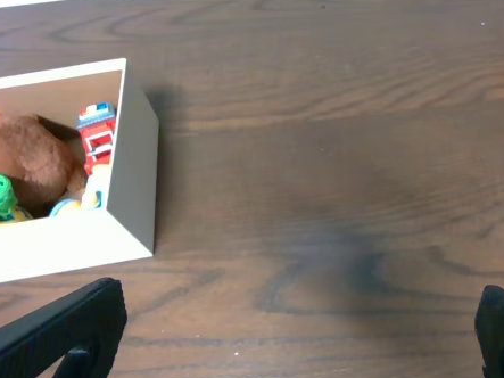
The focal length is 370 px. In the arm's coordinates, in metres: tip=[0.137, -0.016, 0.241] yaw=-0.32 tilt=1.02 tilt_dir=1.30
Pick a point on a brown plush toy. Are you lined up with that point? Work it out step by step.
Brown plush toy: at (16, 149)
Going straight down, the gripper lands: below the image
Gap right in the image: about -0.286 m
Gap up in the image: about 0.194 m
Image right, in the arm's axes = (cos(yaw), sin(yaw)) = (cos(-0.32), sin(-0.32)) = (0.949, -0.315)
Image up, in the arm's axes = (-sin(yaw), cos(yaw)) = (0.315, 0.949)
Move = gap right * image right + gap up * image up = -0.286 * (0.949, -0.315) + 0.194 * (0.315, 0.949) = (-0.210, 0.274) m
Goal = tip + move = (0.137, -0.016) + (-0.210, 0.274) = (-0.073, 0.258) m
Length of the move = sqrt((-0.210)^2 + 0.274^2) = 0.345 m
Lined up (within 0.02 m)? 0.345 >= 0.02, so no
